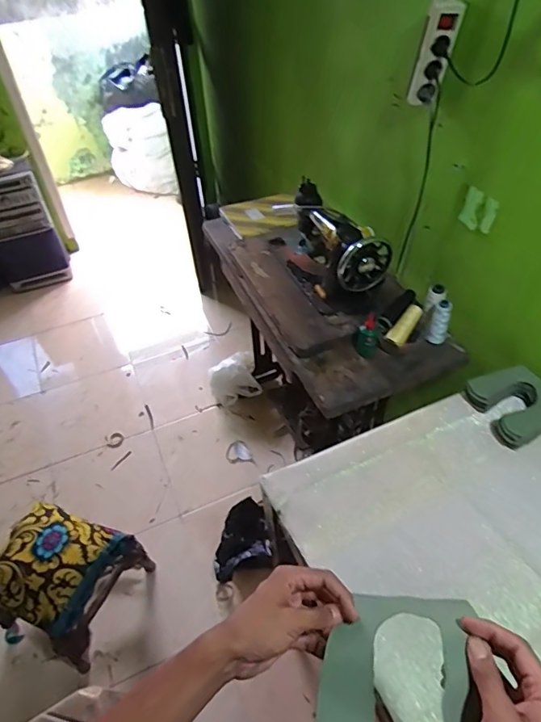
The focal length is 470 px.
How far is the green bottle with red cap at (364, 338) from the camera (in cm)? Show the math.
Endpoints: (375, 315), (357, 352)
Physical size ≈ 9.6 cm
Size in pixels = sqrt((375 - 357)^2 + (352 - 315)^2) = 41 px
Depth = focal length * physical size / size in pixels = 470 * 9.6 / 41 = 110.0 cm
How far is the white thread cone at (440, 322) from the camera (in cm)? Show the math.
Endpoints: (444, 299), (434, 345)
Physical size ≈ 11.1 cm
Size in pixels = sqrt((444 - 434)^2 + (345 - 299)^2) = 47 px
Depth = focal length * physical size / size in pixels = 470 * 11.1 / 47 = 111.0 cm
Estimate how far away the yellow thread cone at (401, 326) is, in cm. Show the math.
Endpoints: (421, 307), (391, 343)
Physical size ≈ 11.1 cm
Size in pixels = sqrt((421 - 391)^2 + (343 - 307)^2) = 47 px
Depth = focal length * physical size / size in pixels = 470 * 11.1 / 47 = 111.0 cm
